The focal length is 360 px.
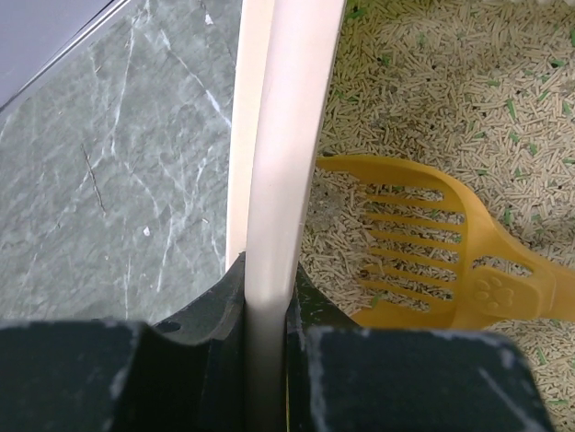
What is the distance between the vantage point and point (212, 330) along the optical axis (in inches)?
2.84

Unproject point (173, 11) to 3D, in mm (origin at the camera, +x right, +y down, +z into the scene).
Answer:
(-137, -245, 430)

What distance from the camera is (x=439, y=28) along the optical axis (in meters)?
0.209

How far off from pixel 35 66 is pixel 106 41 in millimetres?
125

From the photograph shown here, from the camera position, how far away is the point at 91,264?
0.427 meters

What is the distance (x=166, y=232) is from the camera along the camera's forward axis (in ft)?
1.301

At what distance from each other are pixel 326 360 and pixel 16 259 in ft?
1.878

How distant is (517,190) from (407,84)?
0.309 ft

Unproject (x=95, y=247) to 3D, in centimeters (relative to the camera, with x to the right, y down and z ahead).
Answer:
(-23.0, 3.7, 42.9)

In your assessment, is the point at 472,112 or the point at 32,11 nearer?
the point at 472,112

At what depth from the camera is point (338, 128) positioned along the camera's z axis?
229 mm

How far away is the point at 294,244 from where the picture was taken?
0.089 metres

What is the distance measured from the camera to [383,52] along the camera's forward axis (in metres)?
0.216

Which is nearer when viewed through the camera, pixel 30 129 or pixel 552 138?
pixel 552 138

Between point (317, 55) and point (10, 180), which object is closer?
point (317, 55)

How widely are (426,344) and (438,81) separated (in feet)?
0.719

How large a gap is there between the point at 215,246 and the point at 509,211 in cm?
26.4

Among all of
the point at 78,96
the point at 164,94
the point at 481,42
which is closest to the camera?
the point at 481,42

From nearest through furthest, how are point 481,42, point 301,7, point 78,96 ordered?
point 301,7
point 481,42
point 78,96

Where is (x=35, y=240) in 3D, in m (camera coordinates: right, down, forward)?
(-0.328, 0.032, 0.464)

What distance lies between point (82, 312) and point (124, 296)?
0.066m

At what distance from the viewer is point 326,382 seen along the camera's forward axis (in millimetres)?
31

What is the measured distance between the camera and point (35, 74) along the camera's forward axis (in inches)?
19.71
